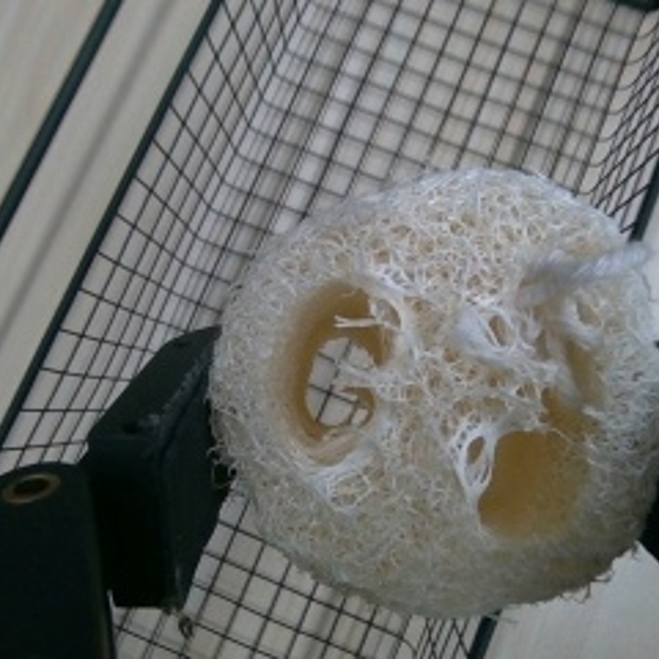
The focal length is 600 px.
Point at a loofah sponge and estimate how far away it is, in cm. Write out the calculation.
Position in the image: (446, 383)
Endpoints: (227, 456), (652, 345)
Size in the image = √((652 - 227)² + (456 - 345)²) = 439 px
True size ≈ 4.9 cm
Distance from the camera = focal length × true size / size in the image = 600 × 4.9 / 439 = 6.7 cm
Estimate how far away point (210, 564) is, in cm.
23.7
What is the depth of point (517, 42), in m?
0.261
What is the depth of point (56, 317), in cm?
17.5
